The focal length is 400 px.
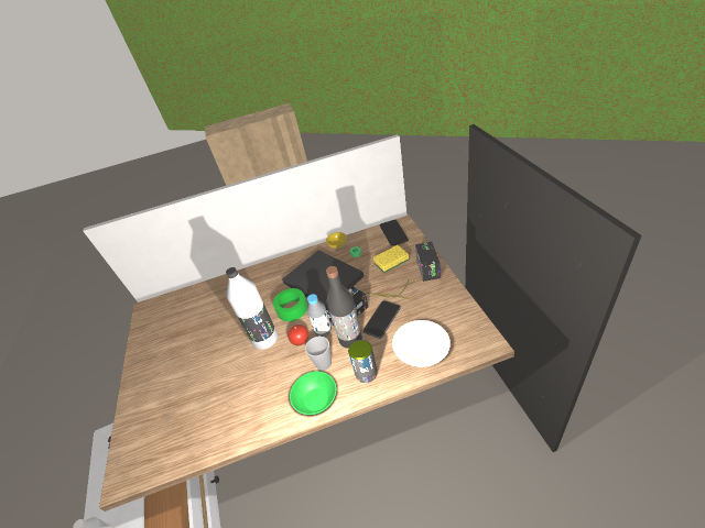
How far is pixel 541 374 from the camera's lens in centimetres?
163.7

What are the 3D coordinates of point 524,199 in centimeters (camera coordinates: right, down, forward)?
(58.0, -21.7, 135.4)

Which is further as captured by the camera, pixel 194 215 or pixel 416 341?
pixel 194 215

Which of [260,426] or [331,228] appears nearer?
[260,426]

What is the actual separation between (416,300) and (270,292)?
54.5 centimetres

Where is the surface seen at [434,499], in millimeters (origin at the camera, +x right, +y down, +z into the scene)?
(348, 1002, 1706)

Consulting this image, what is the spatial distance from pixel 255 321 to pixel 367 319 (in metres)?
0.360

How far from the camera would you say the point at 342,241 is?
5.405 ft

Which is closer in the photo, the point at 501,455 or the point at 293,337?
the point at 293,337

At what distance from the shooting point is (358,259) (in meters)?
1.556

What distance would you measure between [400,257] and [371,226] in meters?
0.334

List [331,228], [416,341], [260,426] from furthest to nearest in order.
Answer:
1. [331,228]
2. [416,341]
3. [260,426]

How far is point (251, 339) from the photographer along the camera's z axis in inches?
50.36

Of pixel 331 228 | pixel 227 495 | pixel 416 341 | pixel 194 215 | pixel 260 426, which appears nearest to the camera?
pixel 260 426

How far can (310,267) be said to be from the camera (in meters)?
1.526

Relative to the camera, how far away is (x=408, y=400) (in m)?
2.057

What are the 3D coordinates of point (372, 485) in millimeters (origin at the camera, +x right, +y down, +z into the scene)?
(91, 987, 1788)

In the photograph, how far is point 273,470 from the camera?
1911 mm

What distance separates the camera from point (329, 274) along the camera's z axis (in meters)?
1.072

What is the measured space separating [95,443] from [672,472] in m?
2.314

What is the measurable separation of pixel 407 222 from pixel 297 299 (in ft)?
1.876

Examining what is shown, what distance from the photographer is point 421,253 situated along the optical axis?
55.42 inches

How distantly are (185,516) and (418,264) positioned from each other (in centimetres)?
121.4
